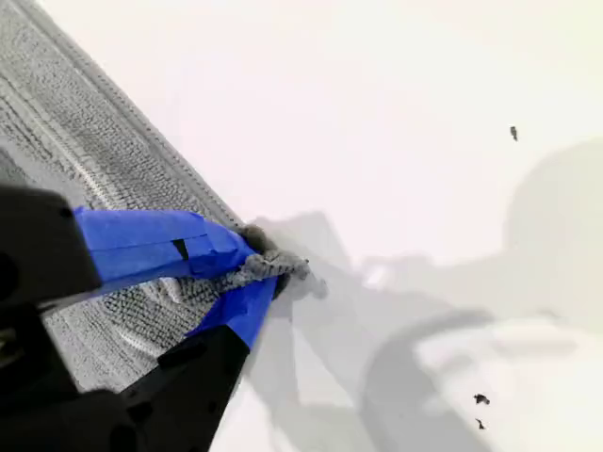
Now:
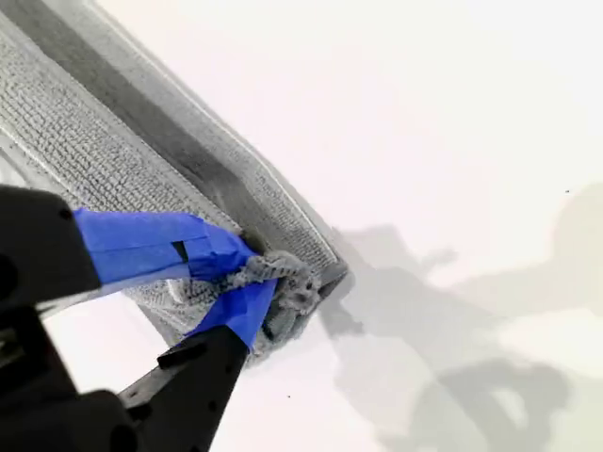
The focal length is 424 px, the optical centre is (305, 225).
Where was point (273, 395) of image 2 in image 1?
out of view
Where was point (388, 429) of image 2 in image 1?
out of view
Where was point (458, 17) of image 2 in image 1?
hidden
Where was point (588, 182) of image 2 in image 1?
out of view
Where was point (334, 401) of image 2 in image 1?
out of view
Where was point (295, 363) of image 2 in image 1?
out of view
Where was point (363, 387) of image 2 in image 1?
out of view
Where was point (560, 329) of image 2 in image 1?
out of view
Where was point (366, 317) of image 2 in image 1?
out of view
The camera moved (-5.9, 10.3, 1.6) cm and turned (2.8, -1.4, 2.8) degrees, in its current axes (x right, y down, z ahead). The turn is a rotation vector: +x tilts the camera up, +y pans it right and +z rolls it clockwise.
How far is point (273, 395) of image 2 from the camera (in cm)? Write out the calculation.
Same point in image 1: out of view, so can't triangulate
Depth by eye ~ 20.1 cm
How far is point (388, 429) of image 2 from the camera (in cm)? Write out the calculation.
Same point in image 1: out of view, so can't triangulate
Depth by eye ~ 18.4 cm
